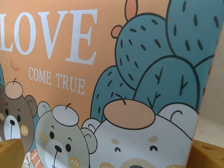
**Determine how far the end effector tips are from the box @ <93, 86>. Use inches.**
1.8 inches.

